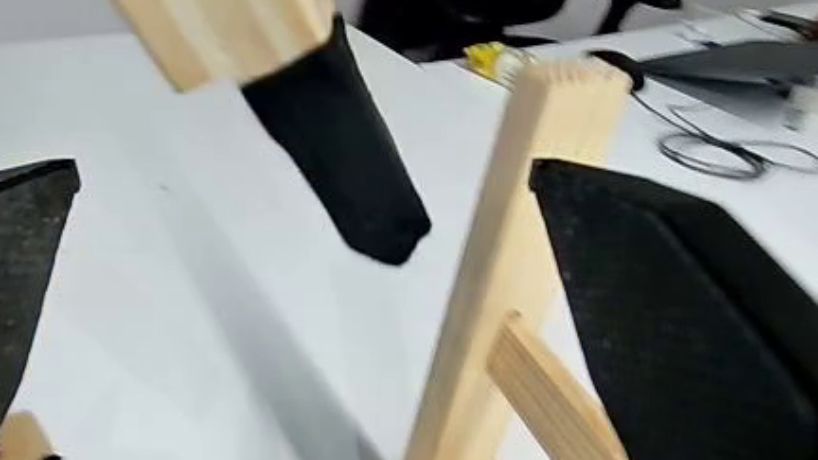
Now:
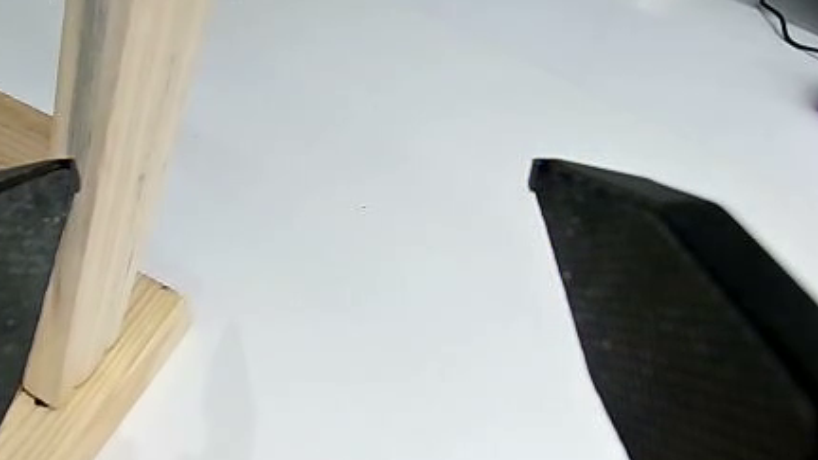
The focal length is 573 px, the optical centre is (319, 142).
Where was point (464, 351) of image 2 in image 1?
out of view
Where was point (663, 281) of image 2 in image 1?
on the gripper
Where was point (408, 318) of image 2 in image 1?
out of view
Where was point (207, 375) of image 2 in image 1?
out of view
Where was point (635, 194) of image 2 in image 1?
on the gripper
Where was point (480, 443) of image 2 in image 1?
out of view
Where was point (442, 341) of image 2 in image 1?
out of view
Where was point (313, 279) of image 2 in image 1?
out of view
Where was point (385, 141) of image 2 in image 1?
out of view
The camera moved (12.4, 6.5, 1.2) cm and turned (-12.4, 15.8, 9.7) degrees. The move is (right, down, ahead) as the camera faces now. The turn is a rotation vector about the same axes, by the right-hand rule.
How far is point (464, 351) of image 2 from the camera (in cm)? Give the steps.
Match in image 1: out of view, so can't triangulate
Depth ≈ 28.4 cm
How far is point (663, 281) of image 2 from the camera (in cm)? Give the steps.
Match in image 1: it moves with the camera, so can't triangulate
Depth ≈ 6.6 cm
